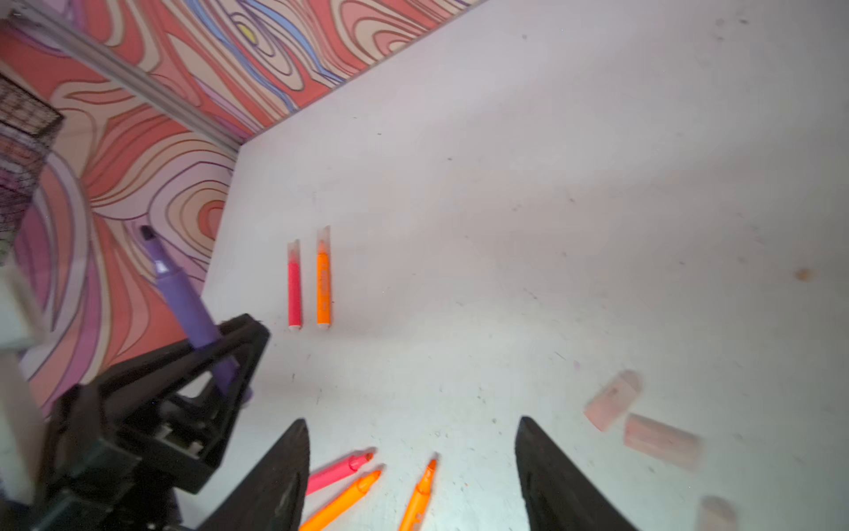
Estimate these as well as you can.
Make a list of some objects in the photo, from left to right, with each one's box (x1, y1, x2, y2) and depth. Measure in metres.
1. red marker: [287, 240, 302, 330]; 0.421 m
2. pink marker: [306, 453, 373, 495]; 0.308 m
3. orange marker: [317, 226, 332, 329]; 0.394 m
4. orange marker: [399, 460, 437, 531]; 0.259 m

